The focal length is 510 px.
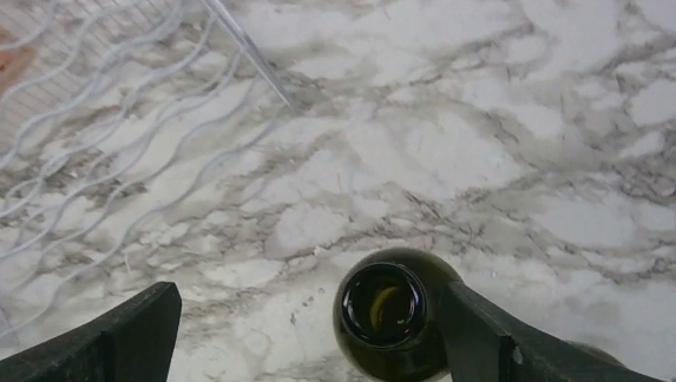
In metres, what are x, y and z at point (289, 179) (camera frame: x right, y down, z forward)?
(-0.047, -0.010, 0.493)

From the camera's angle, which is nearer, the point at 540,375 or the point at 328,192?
the point at 540,375

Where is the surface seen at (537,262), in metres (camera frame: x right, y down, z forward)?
(0.169, 0.061, 0.433)

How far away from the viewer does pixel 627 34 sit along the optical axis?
474 millimetres

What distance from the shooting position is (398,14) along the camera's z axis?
522 mm

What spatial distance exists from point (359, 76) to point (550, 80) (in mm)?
176

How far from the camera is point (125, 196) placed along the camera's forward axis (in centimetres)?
52.0

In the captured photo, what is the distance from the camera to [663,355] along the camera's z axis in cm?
39.6

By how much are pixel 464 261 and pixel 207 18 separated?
37.1 centimetres

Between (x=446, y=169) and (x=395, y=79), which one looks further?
(x=395, y=79)

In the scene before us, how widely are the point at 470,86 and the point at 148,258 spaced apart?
13.81 inches

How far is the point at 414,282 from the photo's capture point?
9.26 inches

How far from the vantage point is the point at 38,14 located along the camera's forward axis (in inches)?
23.87

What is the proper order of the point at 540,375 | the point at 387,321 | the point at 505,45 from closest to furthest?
the point at 540,375
the point at 387,321
the point at 505,45

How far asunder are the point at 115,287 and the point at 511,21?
0.461m

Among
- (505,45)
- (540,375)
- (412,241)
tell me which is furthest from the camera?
(505,45)

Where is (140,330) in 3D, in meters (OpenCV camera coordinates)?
(-0.045, 0.032, 0.114)

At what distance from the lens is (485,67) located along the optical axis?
19.29 inches

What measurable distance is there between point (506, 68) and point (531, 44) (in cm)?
3.3

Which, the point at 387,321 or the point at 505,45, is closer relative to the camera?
the point at 387,321

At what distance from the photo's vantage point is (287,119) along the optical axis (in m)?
0.512

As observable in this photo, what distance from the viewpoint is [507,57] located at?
19.24 inches

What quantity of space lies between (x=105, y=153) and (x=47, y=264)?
0.129 meters
